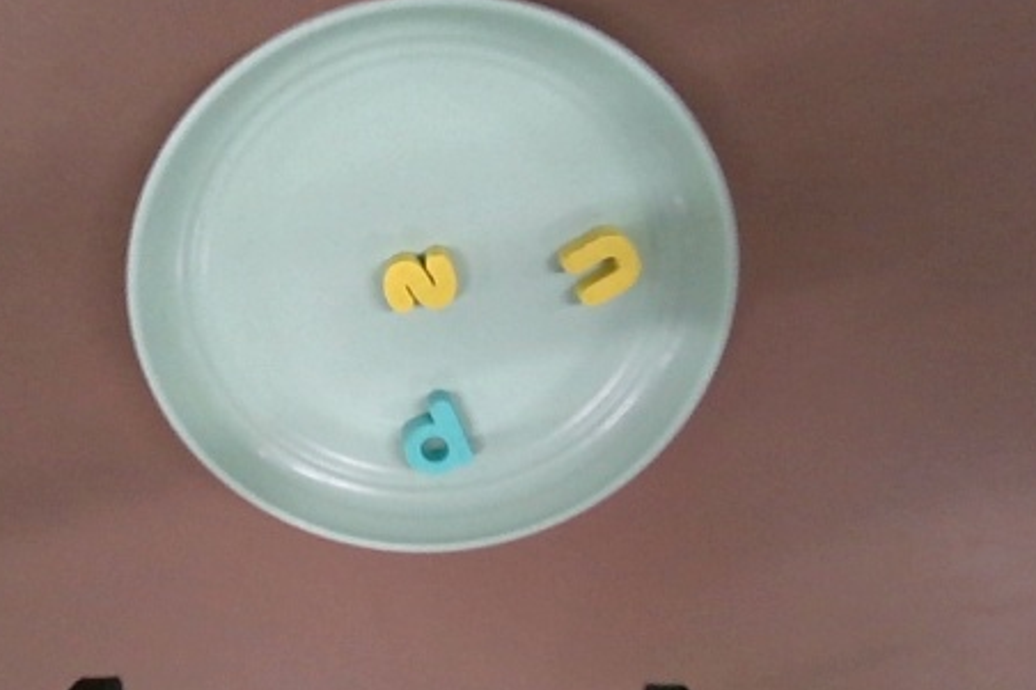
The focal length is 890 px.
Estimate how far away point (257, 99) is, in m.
0.267
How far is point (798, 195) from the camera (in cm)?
30.6
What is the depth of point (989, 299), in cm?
33.1
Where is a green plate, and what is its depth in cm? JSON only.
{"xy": [262, 129], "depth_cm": 27.6}
